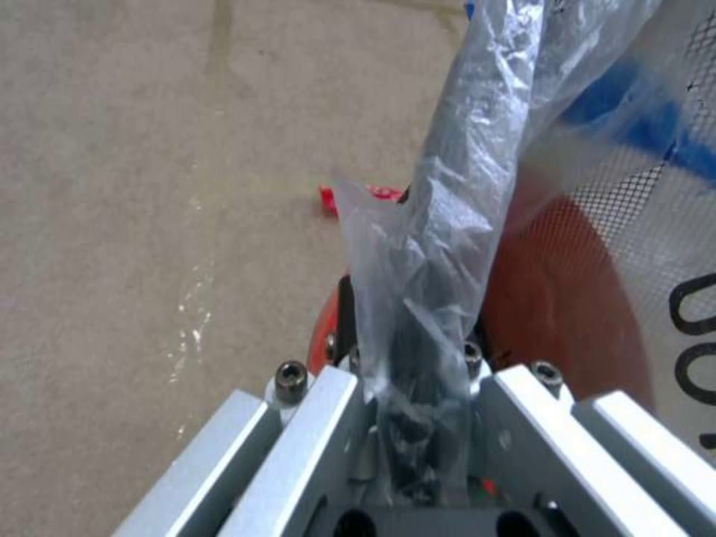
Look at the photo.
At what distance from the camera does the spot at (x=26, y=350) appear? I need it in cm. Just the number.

38.4

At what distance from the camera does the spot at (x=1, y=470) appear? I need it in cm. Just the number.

32.8

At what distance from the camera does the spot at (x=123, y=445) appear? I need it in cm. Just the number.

35.5

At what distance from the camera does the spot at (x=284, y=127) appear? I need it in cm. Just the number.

65.9

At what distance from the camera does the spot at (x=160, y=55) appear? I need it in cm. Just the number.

70.6

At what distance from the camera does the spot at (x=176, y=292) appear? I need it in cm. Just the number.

45.1

